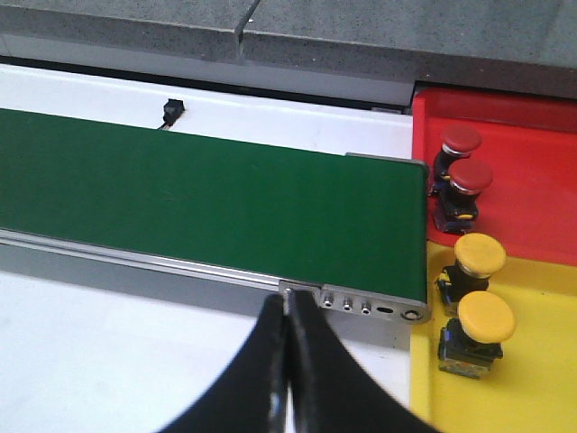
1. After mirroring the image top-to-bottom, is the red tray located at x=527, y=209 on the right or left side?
right
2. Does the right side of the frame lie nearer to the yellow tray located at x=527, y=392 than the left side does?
yes
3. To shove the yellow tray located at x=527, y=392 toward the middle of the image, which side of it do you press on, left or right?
right
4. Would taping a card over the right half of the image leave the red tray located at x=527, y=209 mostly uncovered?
no
